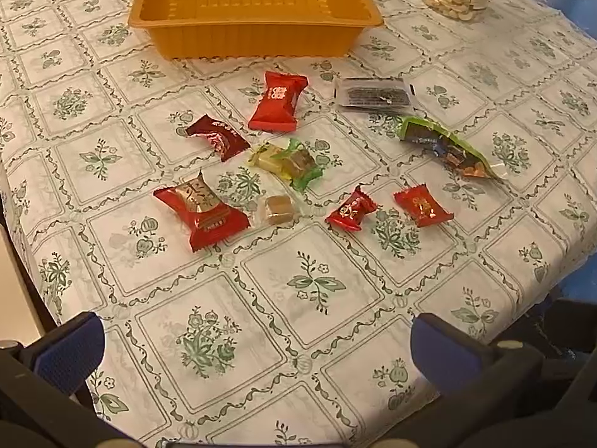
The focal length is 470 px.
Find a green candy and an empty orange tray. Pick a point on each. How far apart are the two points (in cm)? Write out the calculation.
Green candy: at (293, 163), depth ≈ 39.4 cm
Empty orange tray: at (170, 22), depth ≈ 45.1 cm
Difference in the image plane ≈ 19.2 cm
Depth difference = 45.1 − 39.4 = 5.7 cm
Straight-line distance = √(difference in the image plane² + depth difference²) = √(19.2² + 5.7²) = 20.0 cm
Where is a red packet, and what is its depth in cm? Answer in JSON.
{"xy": [277, 100], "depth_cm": 43.7}
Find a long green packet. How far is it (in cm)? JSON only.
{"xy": [450, 147], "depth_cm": 40.8}
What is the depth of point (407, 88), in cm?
46.9
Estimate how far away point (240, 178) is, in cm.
40.7
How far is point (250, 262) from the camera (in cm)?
35.3
